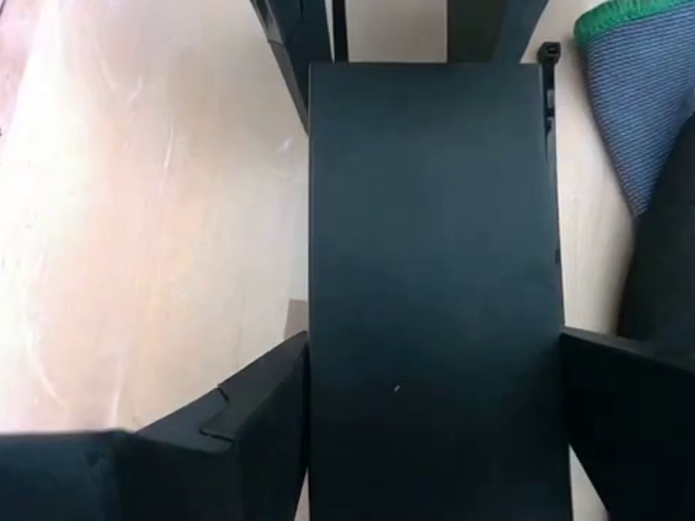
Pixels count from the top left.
From the surface at (600,146) to the surface at (436,255) it is 10cm.
Weighing the surface at (436,255) against the surface at (601,190) for camera distance, the nearer is the surface at (436,255).
The surface at (600,146) lies at roughly 15cm from the camera.
When the surface at (584,411) and the surface at (152,287) are compared by distance to the camera, the closer is the surface at (584,411).
The z-distance from the camera to the surface at (119,265) is 15cm.
